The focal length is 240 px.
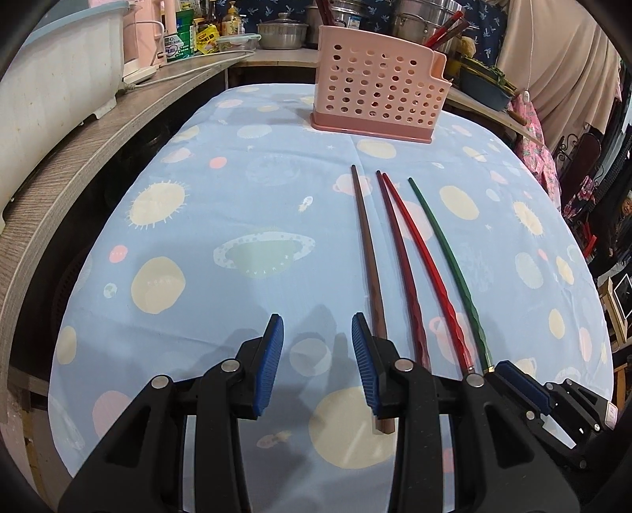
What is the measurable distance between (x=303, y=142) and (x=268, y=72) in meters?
0.48

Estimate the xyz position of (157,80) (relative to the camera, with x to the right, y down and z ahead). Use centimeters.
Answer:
(-28.6, -31.5, 27.6)

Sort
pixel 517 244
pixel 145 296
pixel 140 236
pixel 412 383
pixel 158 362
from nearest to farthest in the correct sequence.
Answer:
pixel 412 383 → pixel 158 362 → pixel 145 296 → pixel 140 236 → pixel 517 244

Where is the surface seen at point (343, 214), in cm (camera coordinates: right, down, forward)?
(2.3, -3.5, 20.5)

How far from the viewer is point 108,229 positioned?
17.3 centimetres

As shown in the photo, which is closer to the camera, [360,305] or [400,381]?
[400,381]

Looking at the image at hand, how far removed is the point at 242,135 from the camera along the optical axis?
273 millimetres

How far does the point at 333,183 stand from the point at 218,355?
7.06 inches

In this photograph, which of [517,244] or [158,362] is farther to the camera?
[517,244]

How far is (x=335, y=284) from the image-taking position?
0.545 ft

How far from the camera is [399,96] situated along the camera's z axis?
254 millimetres

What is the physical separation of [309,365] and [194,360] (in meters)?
0.07

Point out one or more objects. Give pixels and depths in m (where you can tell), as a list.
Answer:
- wooden counter [99,130]
- brown chopstick [365,245]: 0.186 m
- white tub [51,59]
- pink perforated basket [375,79]: 0.236 m

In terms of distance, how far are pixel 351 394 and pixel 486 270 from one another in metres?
0.17

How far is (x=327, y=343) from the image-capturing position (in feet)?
0.47

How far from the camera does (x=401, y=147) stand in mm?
288

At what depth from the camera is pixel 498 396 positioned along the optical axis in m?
0.05

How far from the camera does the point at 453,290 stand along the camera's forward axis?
0.558ft
